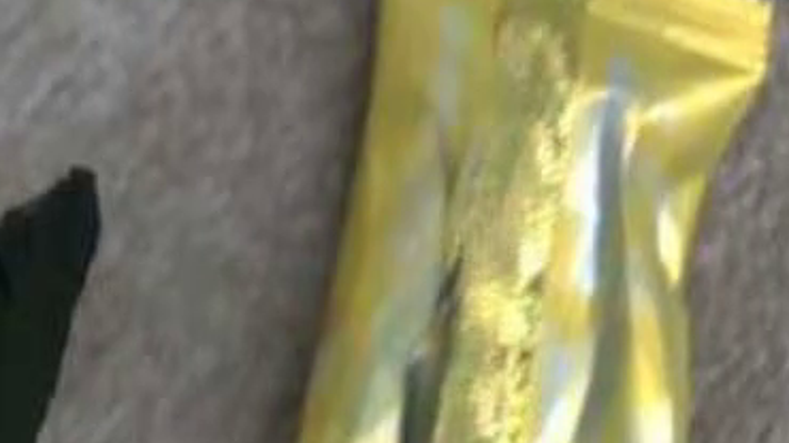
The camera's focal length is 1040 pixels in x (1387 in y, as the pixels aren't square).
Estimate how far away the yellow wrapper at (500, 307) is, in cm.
14.2
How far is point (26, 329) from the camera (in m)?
0.105
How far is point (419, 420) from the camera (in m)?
0.139
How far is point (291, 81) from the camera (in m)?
0.150
